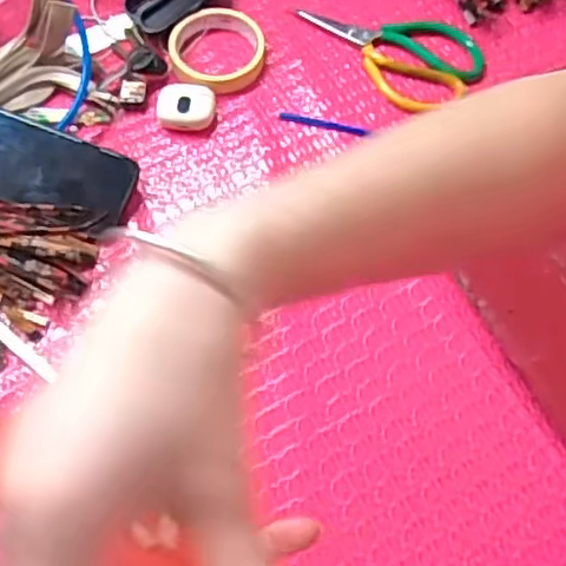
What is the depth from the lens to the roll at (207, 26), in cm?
71.9
